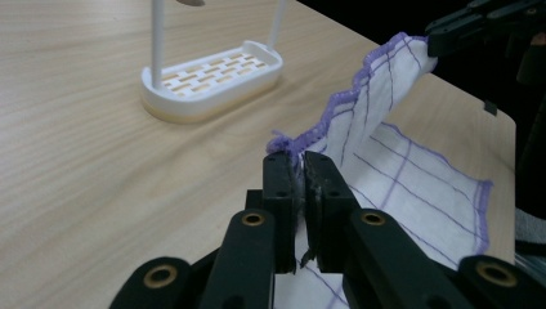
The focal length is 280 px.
* **the point at (175, 122) camera distance:** 9.5 inches.
* **lens-to-point at (95, 52) distance:** 11.1 inches.
* **depth of the point at (384, 130):** 12.9 inches.
